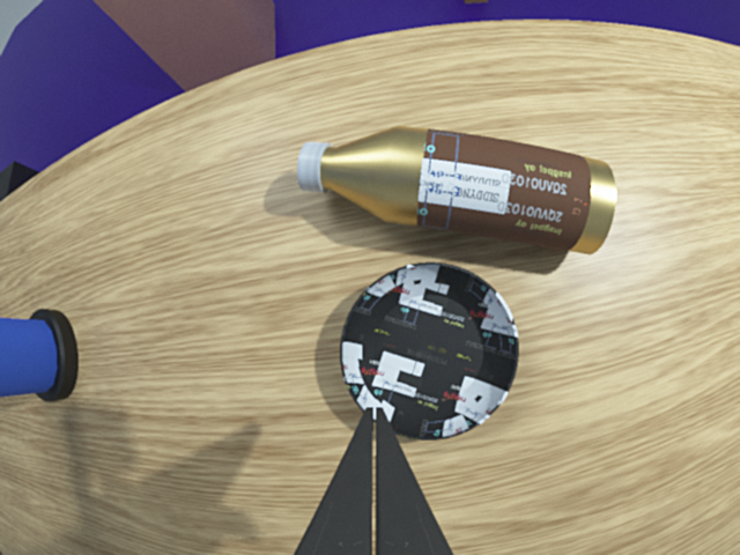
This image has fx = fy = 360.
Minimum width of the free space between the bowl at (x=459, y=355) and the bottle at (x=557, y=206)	1.8 cm
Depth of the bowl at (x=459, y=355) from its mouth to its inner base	2.1 cm
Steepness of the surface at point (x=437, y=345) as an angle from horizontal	0 deg
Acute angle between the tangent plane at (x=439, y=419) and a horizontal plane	50 deg
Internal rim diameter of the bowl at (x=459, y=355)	9.4 cm
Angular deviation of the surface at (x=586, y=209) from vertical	63 deg
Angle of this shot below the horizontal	79 deg
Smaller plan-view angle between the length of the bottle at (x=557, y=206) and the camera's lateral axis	10 deg
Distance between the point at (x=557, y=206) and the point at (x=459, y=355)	10.0 cm
